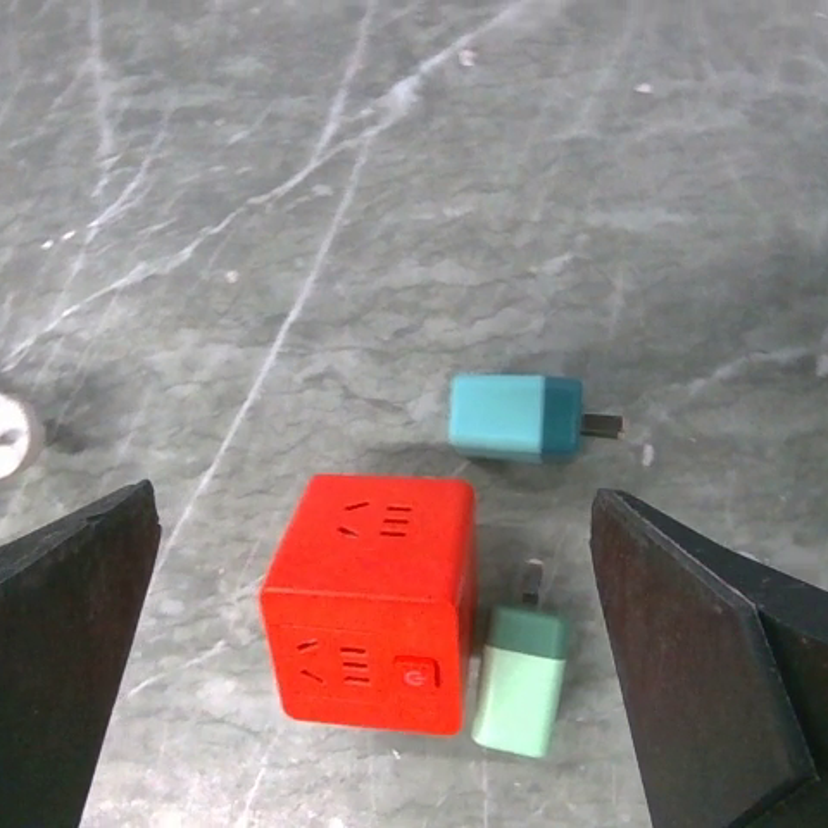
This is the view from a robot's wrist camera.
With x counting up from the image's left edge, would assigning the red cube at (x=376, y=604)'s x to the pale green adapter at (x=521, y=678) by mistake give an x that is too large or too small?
too small

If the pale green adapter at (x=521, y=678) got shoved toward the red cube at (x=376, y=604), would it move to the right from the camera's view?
no

